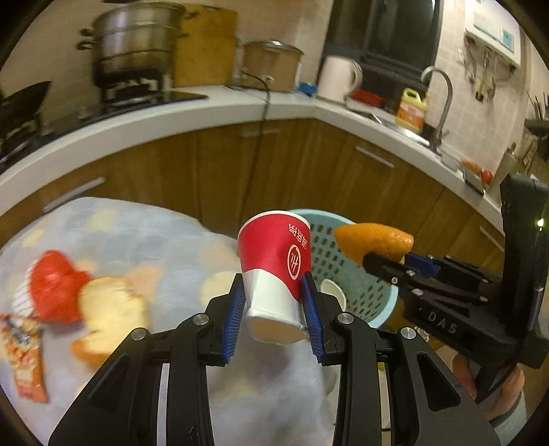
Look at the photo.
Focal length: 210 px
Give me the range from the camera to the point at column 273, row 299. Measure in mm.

95 millimetres

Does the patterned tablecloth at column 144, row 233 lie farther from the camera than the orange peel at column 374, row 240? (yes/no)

yes

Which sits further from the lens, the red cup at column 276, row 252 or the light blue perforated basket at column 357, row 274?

the light blue perforated basket

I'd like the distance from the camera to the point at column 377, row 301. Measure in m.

0.333 metres

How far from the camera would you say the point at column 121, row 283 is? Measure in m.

0.161 metres

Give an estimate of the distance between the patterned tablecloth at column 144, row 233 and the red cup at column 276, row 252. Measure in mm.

209 millimetres

